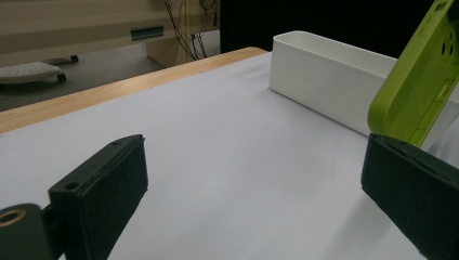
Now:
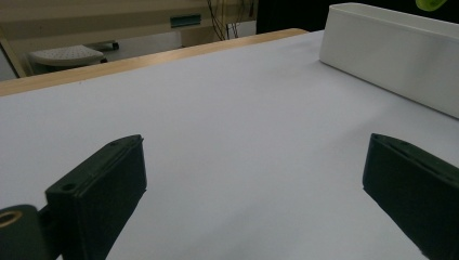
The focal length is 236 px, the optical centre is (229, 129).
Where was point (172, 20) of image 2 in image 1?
[133, 32]
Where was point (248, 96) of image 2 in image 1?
[192, 138]
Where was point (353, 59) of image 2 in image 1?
[298, 88]
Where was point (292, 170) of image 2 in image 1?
[228, 228]
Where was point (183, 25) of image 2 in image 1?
[146, 37]
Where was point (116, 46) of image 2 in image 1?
[75, 59]
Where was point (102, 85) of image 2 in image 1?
[31, 135]
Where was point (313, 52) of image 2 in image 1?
[264, 78]
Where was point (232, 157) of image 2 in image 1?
[166, 219]
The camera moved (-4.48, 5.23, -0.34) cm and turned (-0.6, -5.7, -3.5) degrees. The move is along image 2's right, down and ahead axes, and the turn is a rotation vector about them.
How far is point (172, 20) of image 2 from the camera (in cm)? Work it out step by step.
Same point in image 1: (133, 32)
Lens distortion: small
With the camera's turn undone = (133, 32) rotated by (0.6, 5.7, 3.5) degrees = (165, 28)
Parallax in y = 28 - 20 = 8 px, too small to triangulate
Estimated depth ≈ 142.4 cm
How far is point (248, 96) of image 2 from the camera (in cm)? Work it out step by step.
Same point in image 1: (192, 138)
Lens distortion: small
With the camera's turn undone = (192, 138) rotated by (0.6, 5.7, 3.5) degrees = (215, 134)
Parallax in y = 134 - 96 = 38 px
Pixels from centre = 134 - 129 = 5 px
Depth = (focal length × move down - pixels from centre × move ahead) / parallax = (236 × 5.23 - 5 × (-0.34)) / 38 = (1234.28 - (-1.7)) / 38 = 1235.98 / 38 = 32.5 cm
